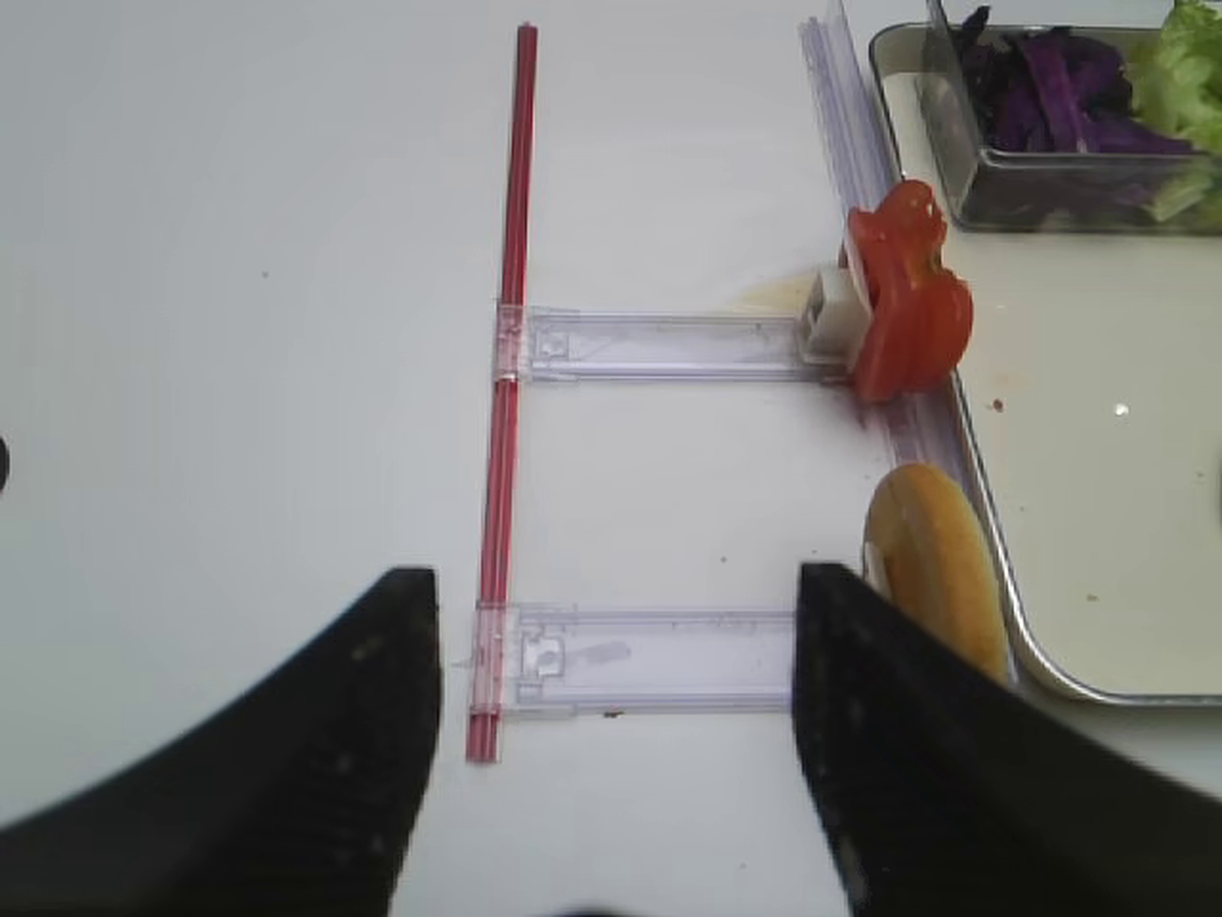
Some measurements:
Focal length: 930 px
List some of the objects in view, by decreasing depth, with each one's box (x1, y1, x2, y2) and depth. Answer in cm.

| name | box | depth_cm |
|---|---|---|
| purple cabbage | [953, 6, 1193, 155] | 45.4 |
| clear plastic container | [920, 0, 1222, 235] | 43.2 |
| metal tray | [869, 23, 1222, 705] | 40.1 |
| red tomato slice | [848, 181, 974, 403] | 35.6 |
| clear plastic rail | [472, 0, 960, 718] | 33.5 |
| red rod | [466, 23, 538, 762] | 32.0 |
| orange-brown bread bun | [865, 464, 1008, 682] | 26.8 |

